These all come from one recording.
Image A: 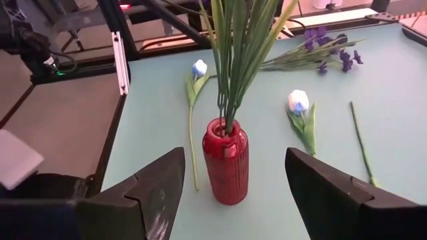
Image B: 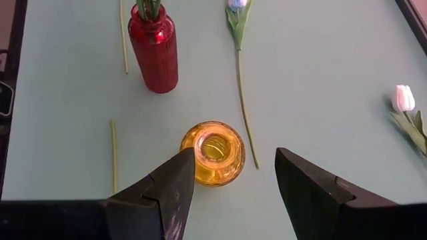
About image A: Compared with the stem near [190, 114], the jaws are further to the right in the image.
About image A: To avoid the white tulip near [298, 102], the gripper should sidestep left.
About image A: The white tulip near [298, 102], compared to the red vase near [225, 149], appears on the right side in the image.
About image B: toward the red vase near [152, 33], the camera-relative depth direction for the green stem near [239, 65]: closer
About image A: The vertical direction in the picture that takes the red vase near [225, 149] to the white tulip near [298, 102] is up.
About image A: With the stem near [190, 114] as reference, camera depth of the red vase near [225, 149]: closer.
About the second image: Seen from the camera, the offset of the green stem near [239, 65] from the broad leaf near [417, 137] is 29 centimeters to the left, 12 centimeters up and 2 centimeters forward.
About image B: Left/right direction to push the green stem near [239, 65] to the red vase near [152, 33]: left.
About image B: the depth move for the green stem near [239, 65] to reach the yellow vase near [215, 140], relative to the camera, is closer
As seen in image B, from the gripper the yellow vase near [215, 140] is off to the left.
